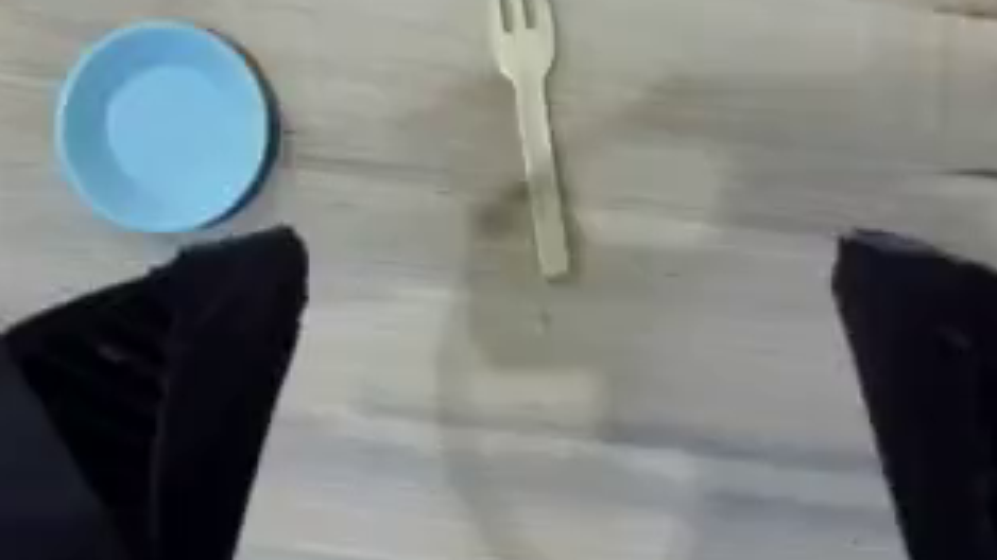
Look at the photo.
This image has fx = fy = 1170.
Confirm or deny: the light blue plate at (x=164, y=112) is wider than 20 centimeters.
Nope
